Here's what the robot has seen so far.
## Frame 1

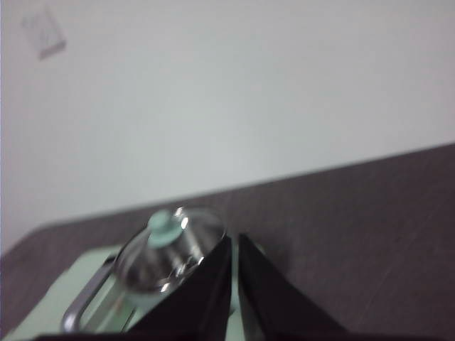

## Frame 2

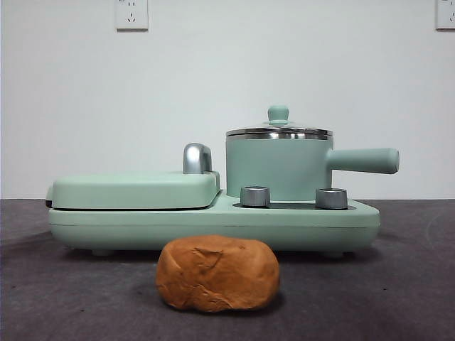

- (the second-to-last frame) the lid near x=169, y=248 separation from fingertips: 29.2 centimetres
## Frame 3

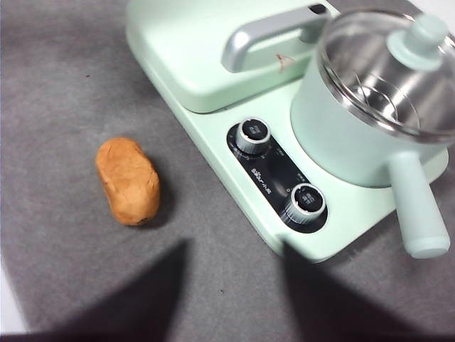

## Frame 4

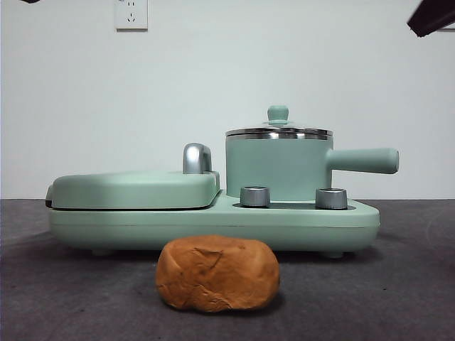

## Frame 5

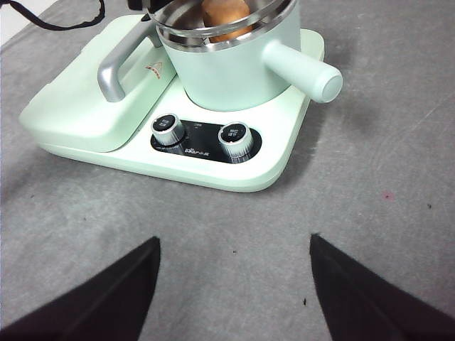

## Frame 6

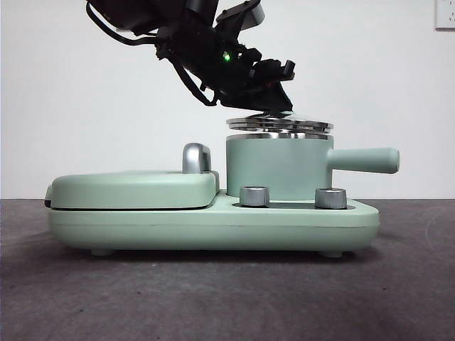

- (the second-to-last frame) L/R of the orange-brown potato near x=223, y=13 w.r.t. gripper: Left
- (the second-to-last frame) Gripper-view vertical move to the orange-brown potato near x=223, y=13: Up
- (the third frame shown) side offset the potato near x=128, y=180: 9.8 centimetres left
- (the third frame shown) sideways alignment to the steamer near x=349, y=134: 10.2 centimetres right
